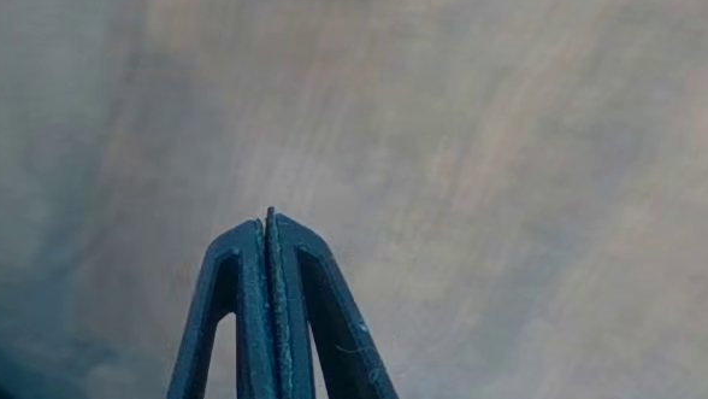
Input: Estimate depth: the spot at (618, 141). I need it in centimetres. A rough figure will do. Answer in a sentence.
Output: Looking through the camera, the spot at (618, 141) is about 42 cm away.
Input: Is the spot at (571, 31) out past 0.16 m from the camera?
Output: Yes
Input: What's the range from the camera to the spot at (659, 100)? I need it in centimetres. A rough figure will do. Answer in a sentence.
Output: The distance between the lens and the spot at (659, 100) is 40 cm.
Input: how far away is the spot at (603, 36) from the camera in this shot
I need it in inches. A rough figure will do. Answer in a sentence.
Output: From the lens, the spot at (603, 36) is about 15 in away.
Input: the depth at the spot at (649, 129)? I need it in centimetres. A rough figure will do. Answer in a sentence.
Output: The range from the camera to the spot at (649, 129) is 41 cm.
